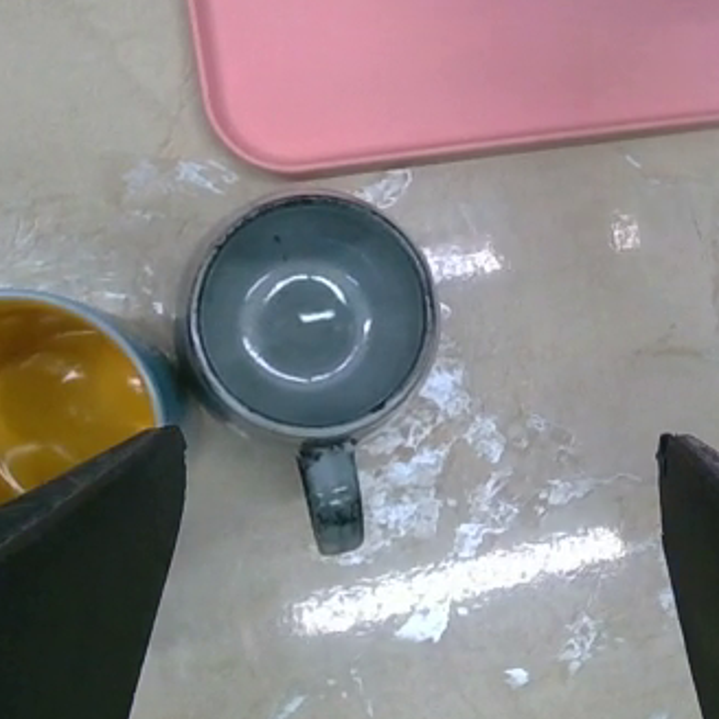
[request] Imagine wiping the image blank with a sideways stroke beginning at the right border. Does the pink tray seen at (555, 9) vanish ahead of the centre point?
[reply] Yes
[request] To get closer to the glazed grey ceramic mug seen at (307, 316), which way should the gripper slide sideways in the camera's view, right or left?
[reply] Left
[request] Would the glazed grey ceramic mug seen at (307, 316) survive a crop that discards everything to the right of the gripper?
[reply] Yes
